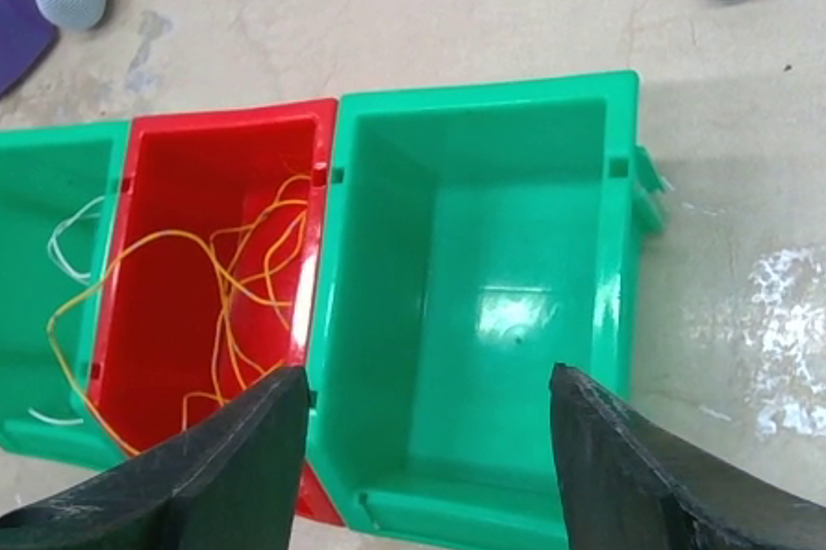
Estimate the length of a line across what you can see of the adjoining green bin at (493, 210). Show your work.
True size: about 18.1 cm
Opposite edges: (453, 546), (511, 83)
Apparent size = sqrt((511 - 453)^2 + (546 - 83)^2) = 467 px
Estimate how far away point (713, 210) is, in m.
0.302
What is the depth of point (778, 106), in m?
0.298
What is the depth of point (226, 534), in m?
0.092
